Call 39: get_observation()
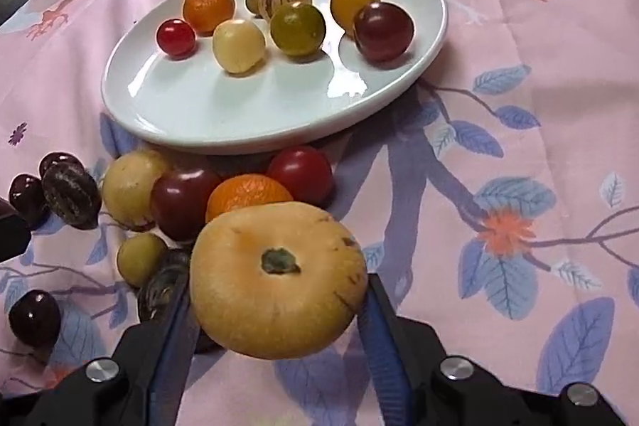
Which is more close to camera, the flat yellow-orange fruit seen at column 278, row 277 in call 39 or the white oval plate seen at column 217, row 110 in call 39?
The flat yellow-orange fruit.

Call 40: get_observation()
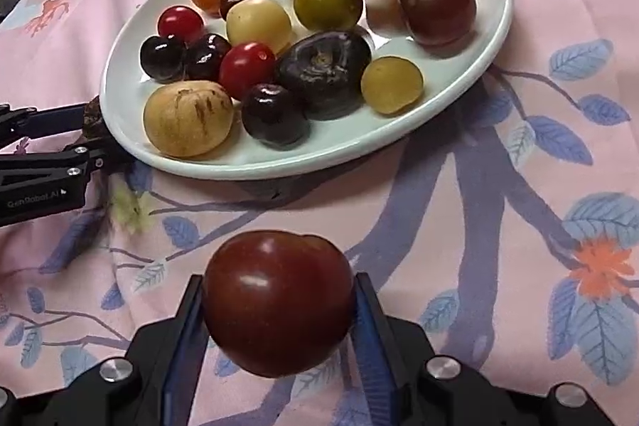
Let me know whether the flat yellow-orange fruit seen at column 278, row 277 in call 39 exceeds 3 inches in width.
No.

